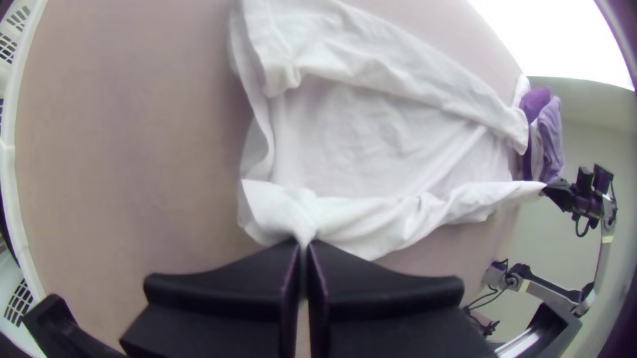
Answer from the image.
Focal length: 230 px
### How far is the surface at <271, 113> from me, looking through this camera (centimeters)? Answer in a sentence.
The estimated depth of the surface at <271, 113> from the camera is 16.4 cm.

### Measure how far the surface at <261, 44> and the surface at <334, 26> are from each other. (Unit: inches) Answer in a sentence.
The distance from the surface at <261, 44> to the surface at <334, 26> is 3.0 in.

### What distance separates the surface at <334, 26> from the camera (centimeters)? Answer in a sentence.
The surface at <334, 26> lies at roughly 16.1 cm from the camera.

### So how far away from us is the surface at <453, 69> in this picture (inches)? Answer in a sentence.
The surface at <453, 69> appears at a camera distance of 8.9 in.

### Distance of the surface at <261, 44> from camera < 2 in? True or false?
false

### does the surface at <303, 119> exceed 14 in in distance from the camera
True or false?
false

